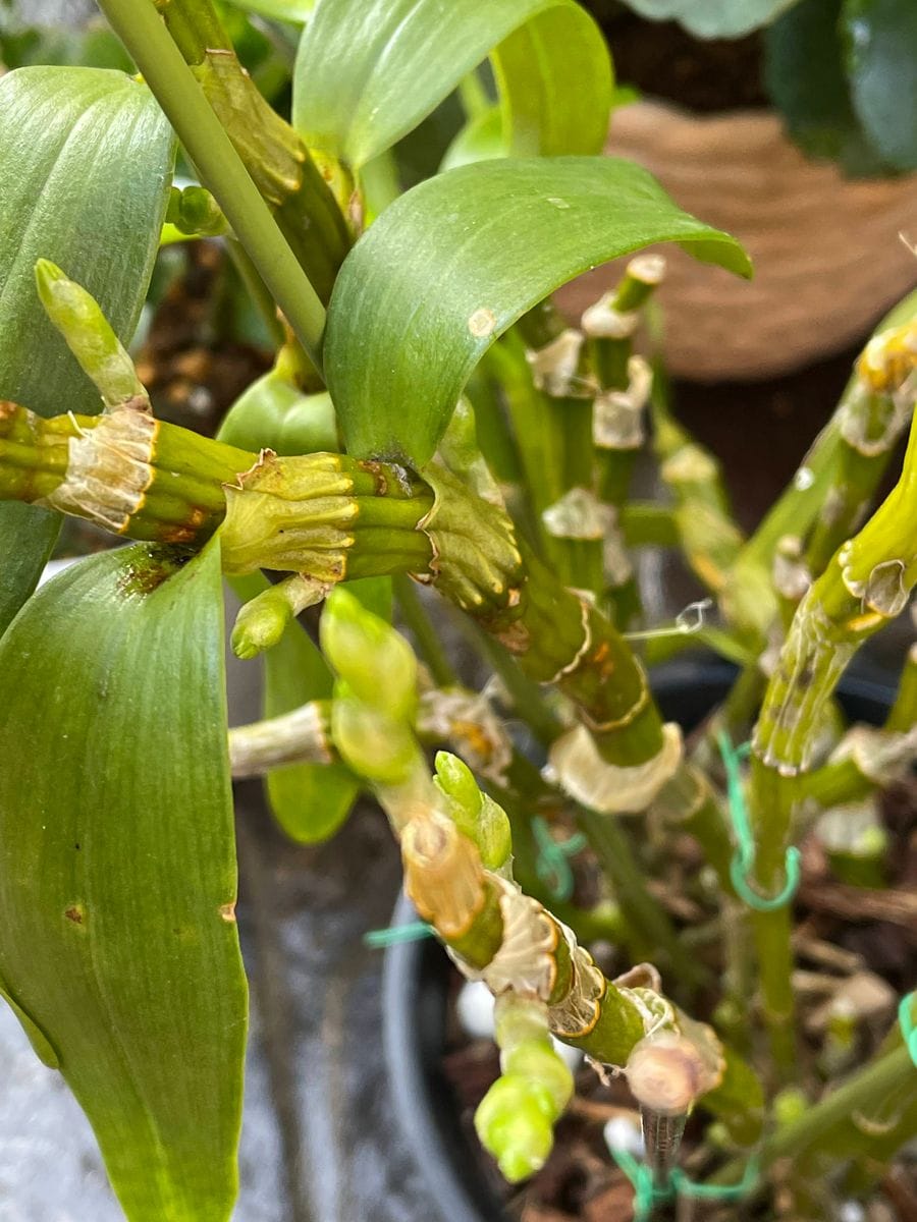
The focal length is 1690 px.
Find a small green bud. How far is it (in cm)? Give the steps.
Position in the image: (88, 335)
Endpoints: (38, 261), (129, 398)
Apparent size = sqrt((129 - 38)**2 + (398 - 261)**2) = 164 px
Physical size ~ 2.0 cm
Distance from the camera = focal length * physical size / apparent size = 1690 * 2.0 / 164 = 20.6 cm
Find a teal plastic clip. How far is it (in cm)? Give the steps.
Position in the image: (747, 838)
Endpoints: (720, 731), (771, 910)
Apparent size = sqrt((771 - 720)**2 + (910 - 731)**2) = 186 px
Physical size ~ 3.7 cm
Distance from the camera = focal length * physical size / apparent size = 1690 * 3.7 / 186 = 33.6 cm
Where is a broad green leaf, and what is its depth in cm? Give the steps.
Position in the image: (478, 282)
Endpoints: (328, 381), (643, 172)
Apparent size = sqrt((643 - 328)**2 + (381 - 172)**2) = 378 px
Physical size ~ 5.1 cm
Distance from the camera = focal length * physical size / apparent size = 1690 * 5.1 / 378 = 22.8 cm
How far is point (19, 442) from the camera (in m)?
0.203
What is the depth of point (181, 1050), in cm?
21.9
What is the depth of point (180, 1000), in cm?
21.5
